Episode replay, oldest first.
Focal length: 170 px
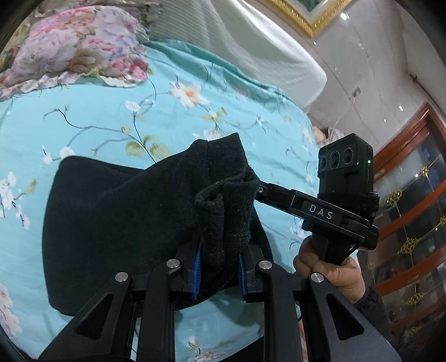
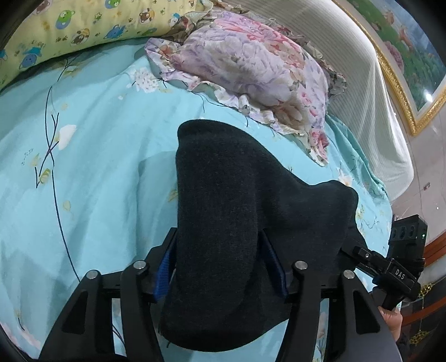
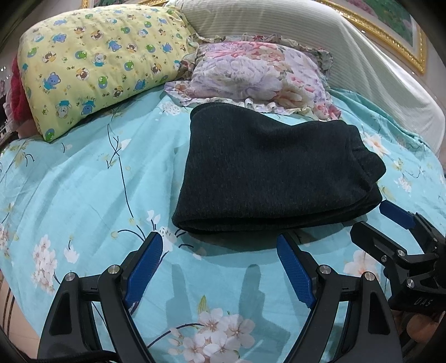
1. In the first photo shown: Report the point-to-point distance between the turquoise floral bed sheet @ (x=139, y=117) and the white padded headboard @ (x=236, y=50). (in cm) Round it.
~44 centimetres
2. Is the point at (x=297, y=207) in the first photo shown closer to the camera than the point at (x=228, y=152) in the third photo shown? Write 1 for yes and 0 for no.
1
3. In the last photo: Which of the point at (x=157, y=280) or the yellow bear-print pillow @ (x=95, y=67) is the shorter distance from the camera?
the point at (x=157, y=280)
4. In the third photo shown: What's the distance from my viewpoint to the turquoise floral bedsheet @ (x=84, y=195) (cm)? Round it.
~17 centimetres
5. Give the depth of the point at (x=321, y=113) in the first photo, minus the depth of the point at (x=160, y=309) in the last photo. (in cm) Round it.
106 centimetres
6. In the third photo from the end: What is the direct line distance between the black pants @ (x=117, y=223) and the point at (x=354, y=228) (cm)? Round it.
~20 centimetres
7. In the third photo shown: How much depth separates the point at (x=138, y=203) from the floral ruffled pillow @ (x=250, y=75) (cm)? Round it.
~17 centimetres
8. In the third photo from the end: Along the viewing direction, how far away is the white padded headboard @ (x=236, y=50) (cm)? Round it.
~46 centimetres
